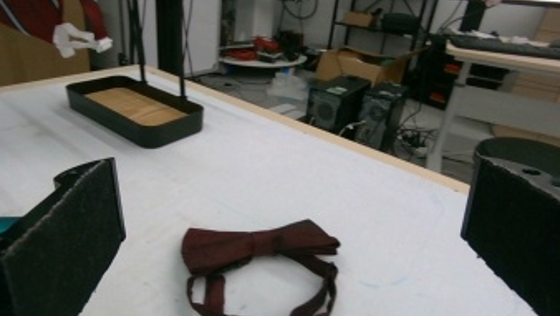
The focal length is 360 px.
Question: Guess how far the spot at pixel (130,275) is from the lens.
Answer: 0.252 m

Question: Where in the image do you see a white bench, and how far from the camera (in m)?
Answer: (300,164), 0.428 m

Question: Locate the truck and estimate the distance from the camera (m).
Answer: truck not found

